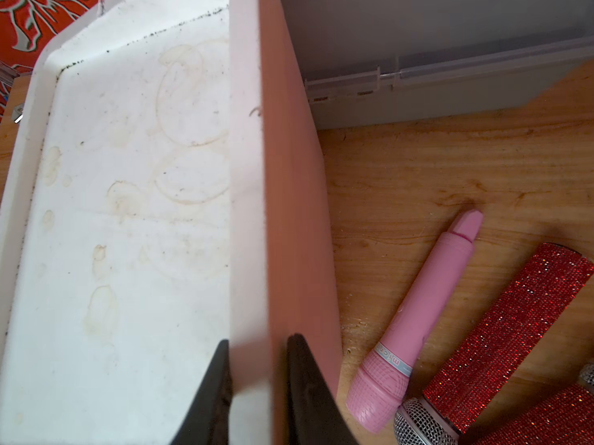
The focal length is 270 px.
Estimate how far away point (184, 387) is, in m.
0.115
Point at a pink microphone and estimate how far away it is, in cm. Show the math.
Pixel: (378, 388)
Endpoints: (361, 424), (462, 213)
Span in pixels = √((462 − 361)² + (424 − 213)²) = 234 px
Actual span ≈ 22.7 cm
Depth = focal length × actual span / span in pixels = 270 × 22.7 / 234 = 26.2 cm
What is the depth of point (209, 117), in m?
0.144
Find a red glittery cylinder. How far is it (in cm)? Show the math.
Pixel: (474, 373)
Endpoints: (441, 415), (573, 250)
Span in pixels = √((573 − 441)² + (415 − 250)²) = 211 px
Actual span ≈ 18.2 cm
Depth = focal length × actual span / span in pixels = 270 × 18.2 / 211 = 23.3 cm
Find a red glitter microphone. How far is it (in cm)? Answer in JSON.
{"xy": [584, 410], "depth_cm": 22.2}
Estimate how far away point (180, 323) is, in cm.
12.2
